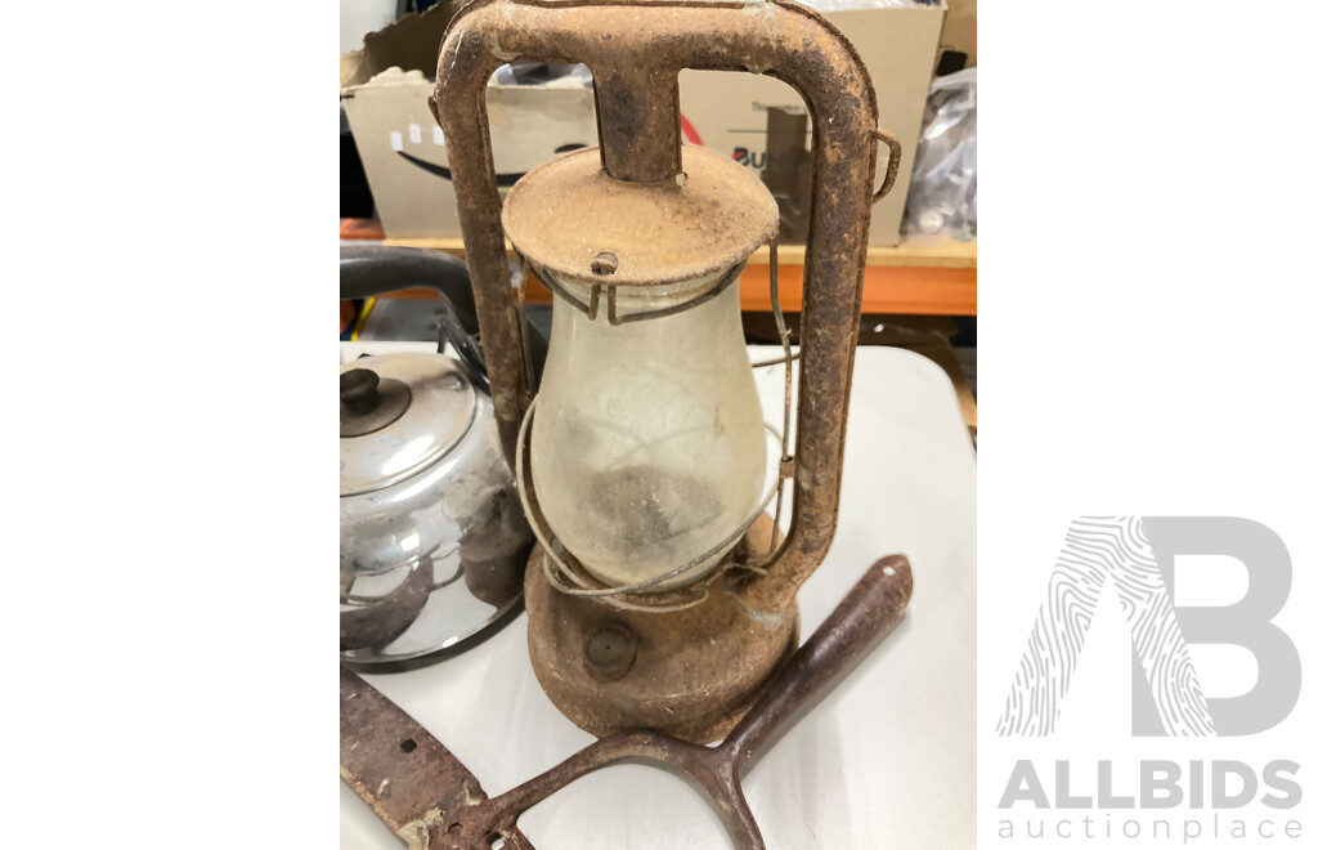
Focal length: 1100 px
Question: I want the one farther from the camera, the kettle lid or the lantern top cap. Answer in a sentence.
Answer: The kettle lid is the more distant one.

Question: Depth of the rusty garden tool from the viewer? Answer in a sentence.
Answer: The rusty garden tool sits about 508 millimeters away.

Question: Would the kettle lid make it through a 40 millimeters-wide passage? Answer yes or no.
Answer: no

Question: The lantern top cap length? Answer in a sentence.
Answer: I make the lantern top cap about 106 millimeters.

